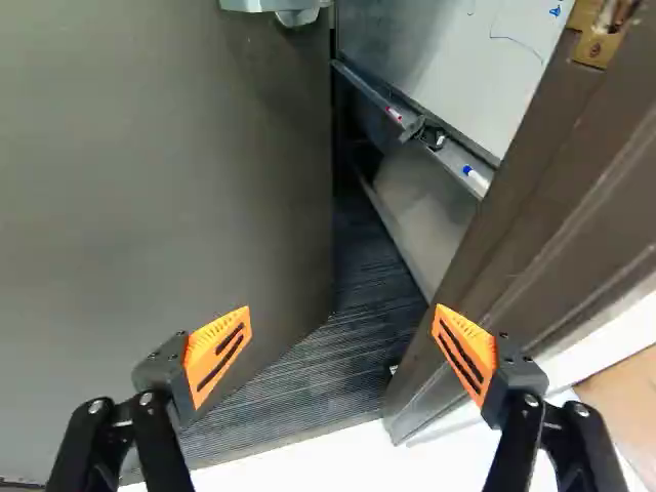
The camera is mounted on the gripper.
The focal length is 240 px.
Checking the point at (350, 210) against the whiteboard near (467, 51), the farther from the camera turns out to be the point at (350, 210).
Looking at the point at (124, 268) and the point at (163, 453), what sits nearer the lens is the point at (163, 453).
The camera depth at the point at (378, 230) is one hundred forty-nine centimetres.
Straight-line distance, the whiteboard near (467, 51) to the point at (124, 268): eighty-nine centimetres.
The camera sees the point at (473, 236) at a depth of twenty-seven centimetres.
Depth-wise, of the point at (484, 269) and the point at (386, 337), the nearer is the point at (484, 269).
The actual distance between the point at (378, 230) and the point at (386, 337) is close to sixty-eight centimetres.
The distance separating the point at (473, 236) and the point at (350, 210) is roughly one hundred thirty-eight centimetres.
